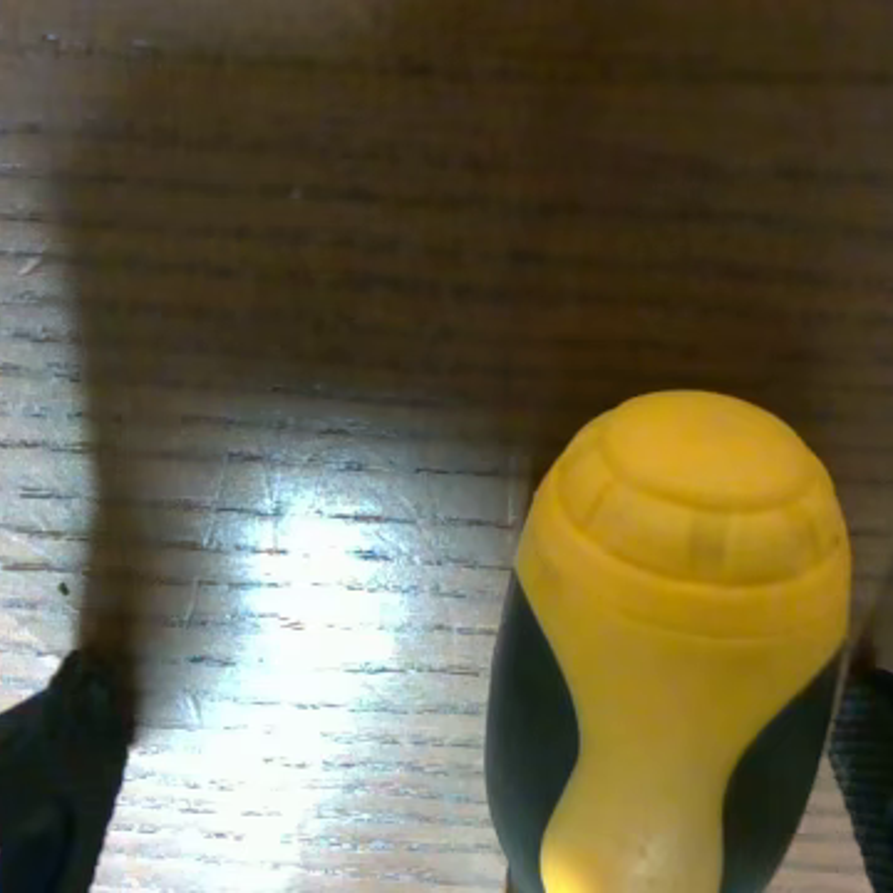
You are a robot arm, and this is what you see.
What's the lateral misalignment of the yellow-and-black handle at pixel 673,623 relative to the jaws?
Right 0.6 inches

